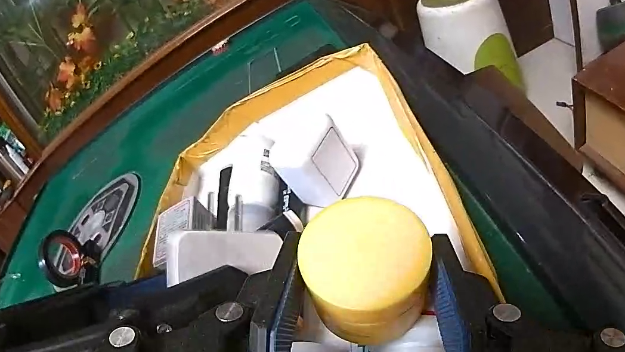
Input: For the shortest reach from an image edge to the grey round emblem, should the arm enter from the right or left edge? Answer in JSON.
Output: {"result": "left"}
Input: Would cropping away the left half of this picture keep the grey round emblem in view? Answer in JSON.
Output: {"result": "no"}
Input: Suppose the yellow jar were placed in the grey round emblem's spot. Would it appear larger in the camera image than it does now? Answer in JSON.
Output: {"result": "no"}
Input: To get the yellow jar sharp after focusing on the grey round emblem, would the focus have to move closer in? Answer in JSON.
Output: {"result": "yes"}
